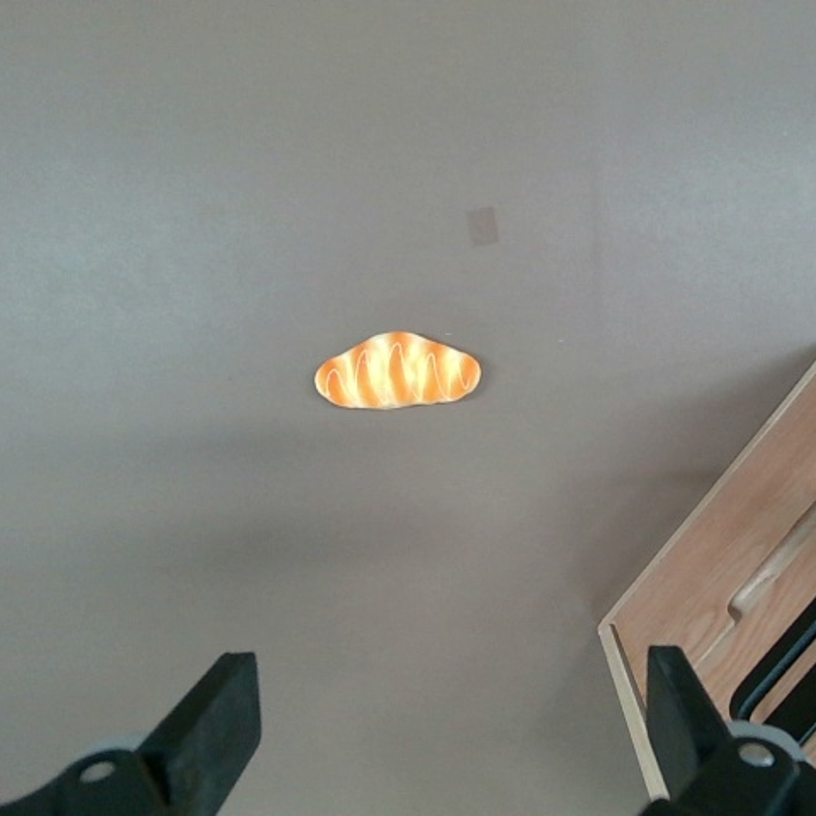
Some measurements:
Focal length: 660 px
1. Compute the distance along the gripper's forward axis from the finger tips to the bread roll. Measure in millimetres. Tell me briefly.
Roughly 387 mm ahead of the tips.
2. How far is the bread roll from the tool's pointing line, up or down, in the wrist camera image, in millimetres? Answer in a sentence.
Shift 28 mm up to line up.
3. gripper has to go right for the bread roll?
No
